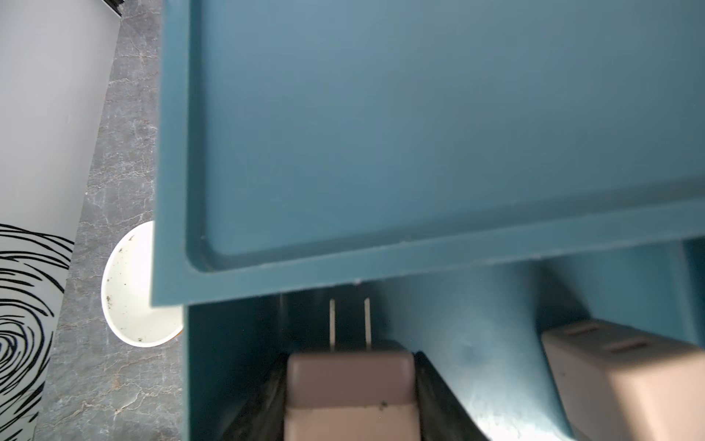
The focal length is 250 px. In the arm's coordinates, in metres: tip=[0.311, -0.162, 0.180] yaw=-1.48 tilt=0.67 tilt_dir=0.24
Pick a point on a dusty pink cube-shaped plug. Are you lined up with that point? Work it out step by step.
Dusty pink cube-shaped plug: at (349, 381)
Where the gripper would land if it went straight down: (350, 362)
Error right in the picture ~ 0.002 m
Error up in the picture ~ 0.002 m
Picture right, in the arm's axes = (cos(yaw), sin(yaw)) = (cos(-1.48), sin(-1.48)) = (0.091, -0.996)
Picture up, in the arm's axes = (-sin(yaw), cos(yaw)) = (0.996, 0.091)
Move = error right * picture right + error up * picture up = 0.002 * (0.091, -0.996) + 0.002 * (0.996, 0.091) = (0.002, -0.002) m
Goal = tip + move = (0.311, -0.162) + (0.002, -0.002) = (0.313, -0.164) m
Distance to move = sqrt(0.002**2 + (-0.002)**2) = 0.003 m
Lined up (within 0.02 m)? 0.003 < 0.02, so yes
